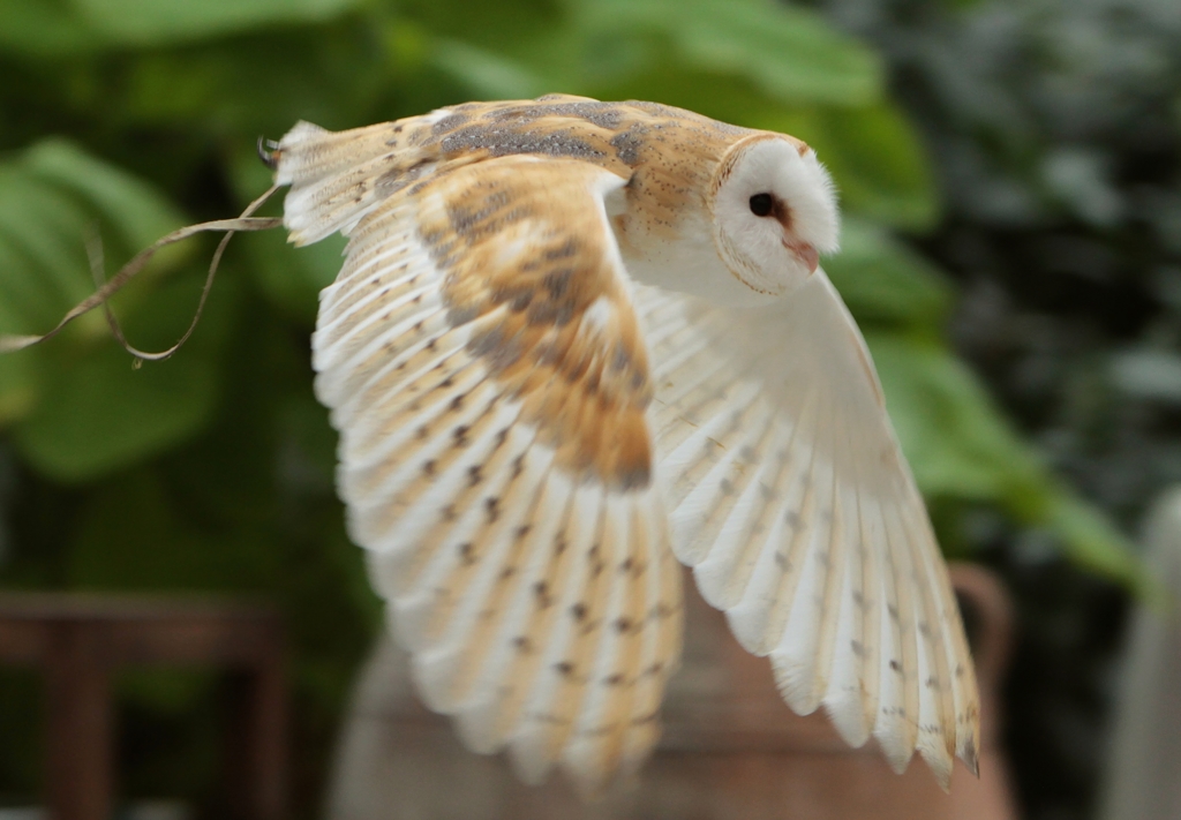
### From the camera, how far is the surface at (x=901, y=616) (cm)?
approx. 117.8 centimetres

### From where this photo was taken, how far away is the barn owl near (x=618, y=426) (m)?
approx. 0.931 metres

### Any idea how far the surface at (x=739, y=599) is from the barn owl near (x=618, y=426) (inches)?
approx. 7.5 inches

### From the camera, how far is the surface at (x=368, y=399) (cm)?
approx. 91.1 centimetres

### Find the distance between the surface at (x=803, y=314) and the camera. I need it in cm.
approx. 124.7 centimetres

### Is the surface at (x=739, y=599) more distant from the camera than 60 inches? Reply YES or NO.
NO

